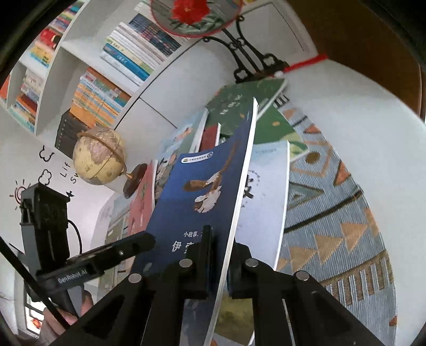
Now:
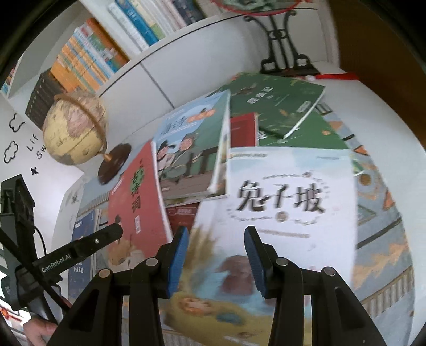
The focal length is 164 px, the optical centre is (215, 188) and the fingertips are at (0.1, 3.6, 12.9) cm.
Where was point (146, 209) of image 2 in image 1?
[146, 209]
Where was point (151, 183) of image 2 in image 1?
[150, 191]
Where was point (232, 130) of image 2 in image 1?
[202, 141]
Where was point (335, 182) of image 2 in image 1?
[267, 171]
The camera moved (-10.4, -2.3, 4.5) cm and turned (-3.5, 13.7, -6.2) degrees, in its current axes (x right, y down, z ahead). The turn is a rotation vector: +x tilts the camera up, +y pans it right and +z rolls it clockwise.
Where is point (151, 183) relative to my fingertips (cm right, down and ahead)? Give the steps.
In image 1: (150, 191)
Lens distortion: small
With the camera's turn undone = (150, 191) rotated by (3.5, -13.7, 6.2) degrees = (99, 170)
Shift in x = 99 - 151 = -52 px
Pixels from centre = 99 - 215 = -116 px
Depth = (focal length * move right - pixels from centre * move ahead) / shift = (164 * (-10.4) - (-116) * 4.5) / (-52) = (-1705.6 - (-522)) / (-52) = -1183.6 / (-52) = 22.8 cm
Right of the camera: about -9.4 cm
Down from the camera: about -0.8 cm
Offset = (right, down, depth) - fingertips = (-9.4, -0.8, 22.8) - (0.1, 3.6, 12.9) = (-9.5, -4.4, 9.9) cm
Would closing now pinch that exact spot? no
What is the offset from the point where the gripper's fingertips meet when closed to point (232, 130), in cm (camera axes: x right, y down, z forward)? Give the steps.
In image 1: (202, 141)
Lens distortion: small
With the camera's turn undone = (202, 141) rotated by (3.5, -13.7, 6.2) degrees = (167, 124)
Shift in x = 167 - 232 = -65 px
Pixels from centre = 167 - 215 = -48 px
Depth = (focal length * move right - pixels from centre * move ahead) / shift = (164 * (-10.4) - (-48) * 4.5) / (-65) = (-1705.6 - (-216)) / (-65) = -1489.6 / (-65) = 22.9 cm
Right of the camera: about 2.6 cm
Down from the camera: about -8.6 cm
Offset = (right, down, depth) - fingertips = (2.6, -8.6, 22.9) - (0.1, 3.6, 12.9) = (2.5, -12.2, 10.0) cm
Would closing now pinch that exact spot? no
